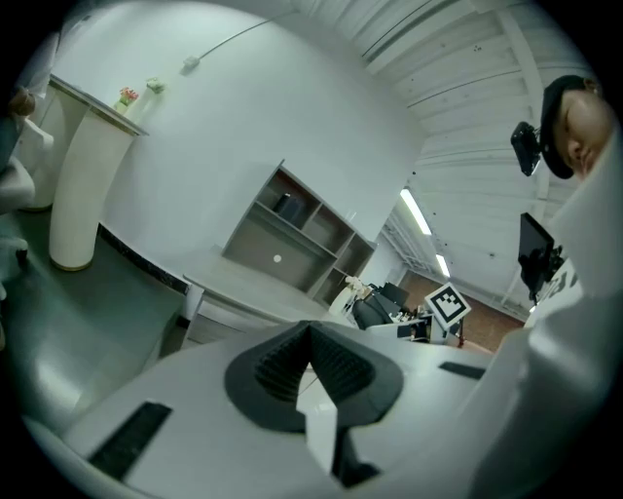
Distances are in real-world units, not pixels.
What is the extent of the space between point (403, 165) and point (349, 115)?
70.6 centimetres

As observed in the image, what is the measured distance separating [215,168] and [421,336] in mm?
1076

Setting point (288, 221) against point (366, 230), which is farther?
point (366, 230)

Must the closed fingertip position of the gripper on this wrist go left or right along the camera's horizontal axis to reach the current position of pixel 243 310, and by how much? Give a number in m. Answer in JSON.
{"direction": "left", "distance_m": 0.256}

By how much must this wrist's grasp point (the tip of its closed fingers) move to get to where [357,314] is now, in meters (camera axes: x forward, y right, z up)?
(0.155, 0.083, -0.072)

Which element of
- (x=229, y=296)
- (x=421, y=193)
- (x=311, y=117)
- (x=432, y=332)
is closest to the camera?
(x=432, y=332)

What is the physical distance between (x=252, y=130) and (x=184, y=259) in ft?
2.927

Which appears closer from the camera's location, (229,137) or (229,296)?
(229,296)

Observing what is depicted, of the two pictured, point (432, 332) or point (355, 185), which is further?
point (355, 185)

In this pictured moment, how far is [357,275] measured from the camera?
109.1cm

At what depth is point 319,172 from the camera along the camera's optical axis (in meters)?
0.923

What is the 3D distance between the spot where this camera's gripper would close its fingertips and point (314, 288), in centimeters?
91.2

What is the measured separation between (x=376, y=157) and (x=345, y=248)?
0.828 metres

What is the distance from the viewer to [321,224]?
3.337 ft

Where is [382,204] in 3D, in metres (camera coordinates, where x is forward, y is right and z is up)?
(1.176, 0.619, 0.398)

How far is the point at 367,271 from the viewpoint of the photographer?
443.7cm

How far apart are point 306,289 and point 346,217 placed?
615mm

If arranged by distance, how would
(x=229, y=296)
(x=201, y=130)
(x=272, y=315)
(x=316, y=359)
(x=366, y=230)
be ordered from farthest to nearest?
(x=366, y=230) → (x=201, y=130) → (x=272, y=315) → (x=229, y=296) → (x=316, y=359)

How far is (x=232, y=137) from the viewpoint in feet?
2.227

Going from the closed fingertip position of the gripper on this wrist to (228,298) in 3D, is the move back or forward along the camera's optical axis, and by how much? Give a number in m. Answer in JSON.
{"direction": "forward", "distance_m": 0.340}

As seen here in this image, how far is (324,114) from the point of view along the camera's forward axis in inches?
32.31

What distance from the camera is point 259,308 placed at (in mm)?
510

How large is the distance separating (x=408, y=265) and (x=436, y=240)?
1970 mm

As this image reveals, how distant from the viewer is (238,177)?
756 millimetres

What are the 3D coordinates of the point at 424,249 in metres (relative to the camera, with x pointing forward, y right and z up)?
(3.768, 3.420, 0.025)

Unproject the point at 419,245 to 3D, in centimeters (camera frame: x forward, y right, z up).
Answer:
(383.4, 324.6, 14.2)

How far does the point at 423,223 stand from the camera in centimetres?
220.8
